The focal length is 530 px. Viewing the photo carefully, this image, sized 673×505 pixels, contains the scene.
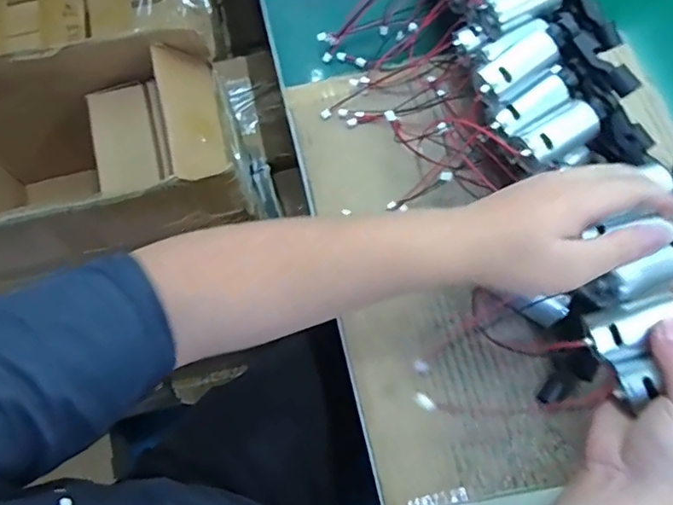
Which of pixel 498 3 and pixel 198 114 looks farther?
pixel 198 114

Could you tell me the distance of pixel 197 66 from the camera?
0.652 m

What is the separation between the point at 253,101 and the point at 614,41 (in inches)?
21.61

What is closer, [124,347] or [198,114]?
[124,347]

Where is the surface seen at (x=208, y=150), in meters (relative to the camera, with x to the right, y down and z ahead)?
(-0.147, -0.117, 0.601)

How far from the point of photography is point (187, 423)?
0.628m

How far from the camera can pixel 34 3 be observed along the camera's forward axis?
98.4cm

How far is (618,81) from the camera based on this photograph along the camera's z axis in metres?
0.430

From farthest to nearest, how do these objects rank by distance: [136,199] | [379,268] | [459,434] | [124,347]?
[136,199] > [459,434] > [379,268] > [124,347]

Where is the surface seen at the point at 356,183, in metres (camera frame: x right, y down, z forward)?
(0.019, -0.070, 0.546)

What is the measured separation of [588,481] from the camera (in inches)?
13.54

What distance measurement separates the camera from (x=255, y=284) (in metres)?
0.373

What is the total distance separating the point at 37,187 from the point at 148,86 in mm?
286

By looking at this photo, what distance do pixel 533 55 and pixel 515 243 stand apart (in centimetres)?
18.5

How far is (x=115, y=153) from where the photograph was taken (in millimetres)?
697

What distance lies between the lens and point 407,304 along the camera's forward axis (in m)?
0.464

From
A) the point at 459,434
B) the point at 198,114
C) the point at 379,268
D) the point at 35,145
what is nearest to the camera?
the point at 379,268

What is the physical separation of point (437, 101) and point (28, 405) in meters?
0.428

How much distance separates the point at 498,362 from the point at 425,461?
0.331ft

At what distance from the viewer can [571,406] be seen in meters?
0.431

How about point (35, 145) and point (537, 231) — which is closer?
point (537, 231)

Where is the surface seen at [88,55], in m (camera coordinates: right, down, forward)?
(-0.286, -0.227, 0.596)

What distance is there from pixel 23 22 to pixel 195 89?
61.8cm
